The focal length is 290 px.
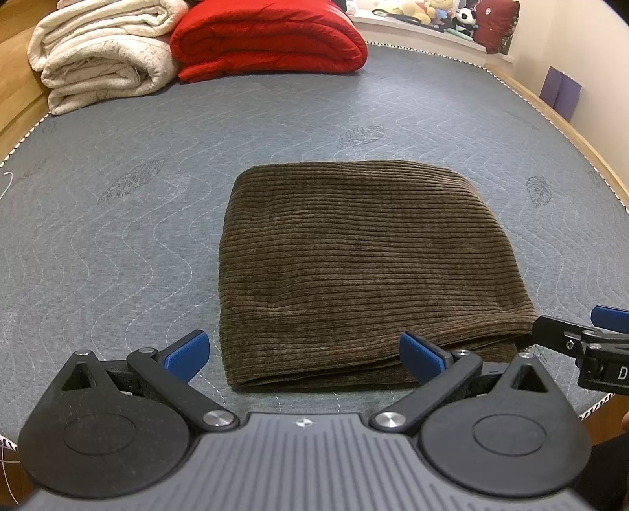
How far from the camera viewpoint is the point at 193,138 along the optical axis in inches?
17.05

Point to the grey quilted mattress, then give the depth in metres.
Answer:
[110,244], 0.293 metres

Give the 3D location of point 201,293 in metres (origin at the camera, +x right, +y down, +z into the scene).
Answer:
(-0.105, 0.028, 0.262)

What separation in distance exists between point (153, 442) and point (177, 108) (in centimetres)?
64.9

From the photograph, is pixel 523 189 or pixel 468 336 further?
pixel 523 189

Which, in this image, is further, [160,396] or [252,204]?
[252,204]

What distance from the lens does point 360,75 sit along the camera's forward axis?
676mm

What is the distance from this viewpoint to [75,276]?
0.856 feet

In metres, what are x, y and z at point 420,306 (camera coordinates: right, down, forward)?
(0.087, 0.035, 0.229)

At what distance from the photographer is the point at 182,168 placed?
382mm

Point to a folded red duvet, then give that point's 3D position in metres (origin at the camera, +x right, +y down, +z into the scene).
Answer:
(271, 35), at (-0.106, -0.579, 0.577)

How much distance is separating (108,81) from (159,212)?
638 millimetres

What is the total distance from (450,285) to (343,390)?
12.9cm

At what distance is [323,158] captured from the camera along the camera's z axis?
0.400 metres

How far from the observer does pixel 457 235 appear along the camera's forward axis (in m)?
0.261

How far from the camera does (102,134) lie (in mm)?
466

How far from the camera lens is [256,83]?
59.7cm

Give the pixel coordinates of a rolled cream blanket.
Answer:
[98,59]

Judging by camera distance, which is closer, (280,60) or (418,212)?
(418,212)

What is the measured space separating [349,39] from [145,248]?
2.296ft
